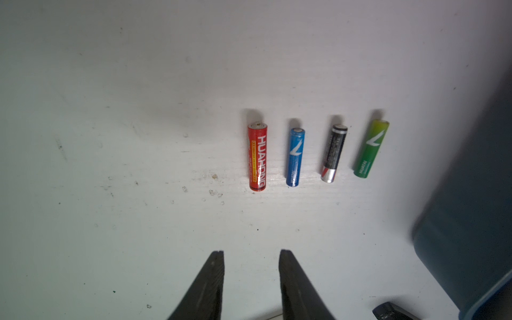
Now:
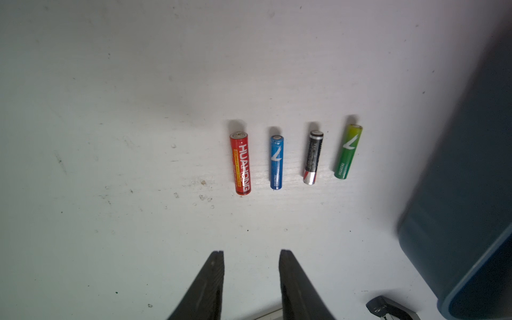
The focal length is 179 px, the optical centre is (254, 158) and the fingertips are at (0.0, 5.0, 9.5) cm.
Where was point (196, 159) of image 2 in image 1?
[208, 151]
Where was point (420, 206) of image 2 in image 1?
[441, 210]
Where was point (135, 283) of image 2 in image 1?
[134, 282]
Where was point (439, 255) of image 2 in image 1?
[464, 262]
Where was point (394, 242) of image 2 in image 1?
[408, 247]
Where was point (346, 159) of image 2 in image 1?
[369, 156]
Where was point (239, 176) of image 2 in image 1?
[255, 170]
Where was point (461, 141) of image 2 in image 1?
[492, 141]
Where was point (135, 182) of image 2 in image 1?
[141, 173]
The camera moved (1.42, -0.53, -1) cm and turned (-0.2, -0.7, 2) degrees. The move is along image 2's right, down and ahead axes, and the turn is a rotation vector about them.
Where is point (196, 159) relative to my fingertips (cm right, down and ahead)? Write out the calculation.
Same point in image 1: (208, 151)
Lens distortion: small
Corrected for the turn = (208, 151) rotated by (0.2, 0.7, -2) degrees = (210, 152)
Shift in x = 210 - 196 = 14 px
Pixels from centre = 210 - 254 = -44 px
Depth = (focal length * move right - pixels from centre * move ahead) / shift = (179 * 1.42 - (-44) * (-1)) / 14 = (254.18 - 44) / 14 = 210.18 / 14 = 15.0 cm
Right of the camera = (x - centre x) * depth / focal length = (196 - 254) * 15.0 / 179 = -4.9 cm
Down from the camera = (y - centre y) * depth / focal length = (159 - 158) * 15.0 / 179 = 0.1 cm
Offset = (right, down, depth) - fingertips = (-4.9, 0.1, 15.0) - (0.0, 5.0, 9.5) = (-4.9, -4.9, 5.5) cm
Between the fingers? no
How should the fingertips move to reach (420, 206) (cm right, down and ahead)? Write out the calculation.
Same point in image 1: (441, 210)
Lens distortion: small
Corrected for the turn = (441, 210) rotated by (0.2, 0.7, -2) degrees = (447, 203)
Shift in x = 447 - 420 = 27 px
Pixels from centre = 447 - 254 = 193 px
Depth = (focal length * move right - pixels from centre * move ahead) / shift = (179 * 1.42 - 193 * (-1)) / 27 = (254.18 - (-193)) / 27 = 447.18 / 27 = 16.6 cm
Right of the camera ≈ 15.5 cm
Down from the camera ≈ 4.2 cm
Offset = (right, down, depth) - fingertips = (15.5, 4.2, 16.6) - (0.0, 5.0, 9.5) = (15.5, -0.8, 7.1) cm
Between the fingers? no
